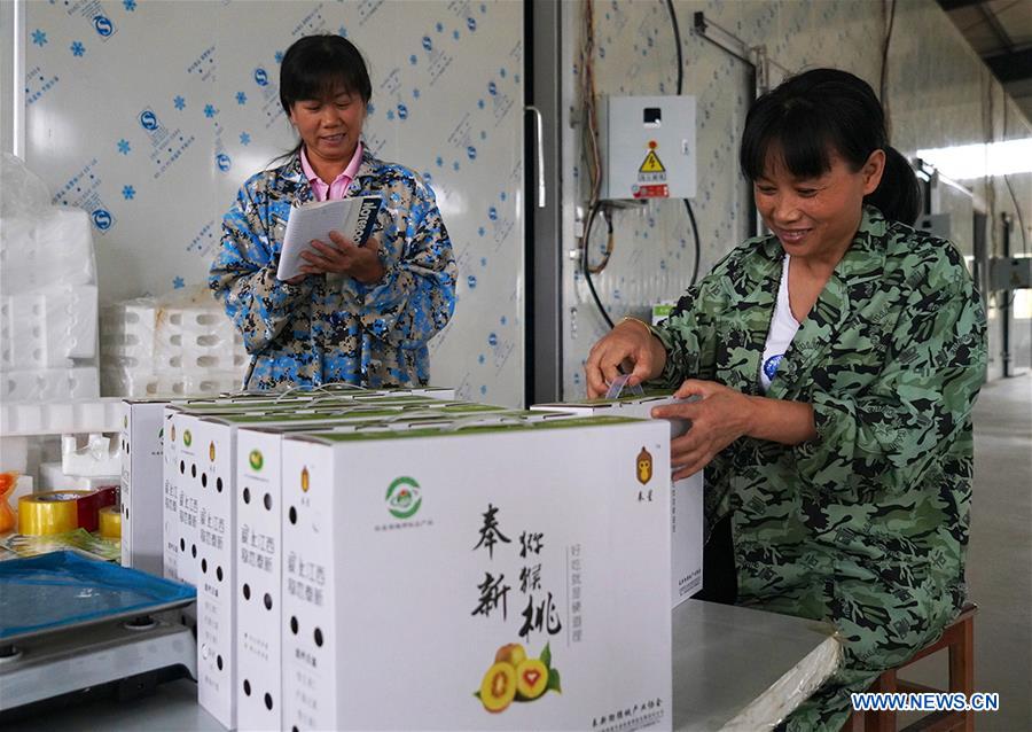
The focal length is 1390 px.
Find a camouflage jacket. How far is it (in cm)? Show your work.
Pixel: (866, 445)
Edges: (866, 208), (869, 666)
Size in pixels = √((869 − 866)² + (666 − 208)²) = 458 px
Actual size ≈ 69.9 cm
Depth = focal length × actual size / size in pixels = 1390 × 69.9 / 458 = 212.1 cm
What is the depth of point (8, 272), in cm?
290.0
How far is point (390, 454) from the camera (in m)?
1.43
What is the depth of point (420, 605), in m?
1.45
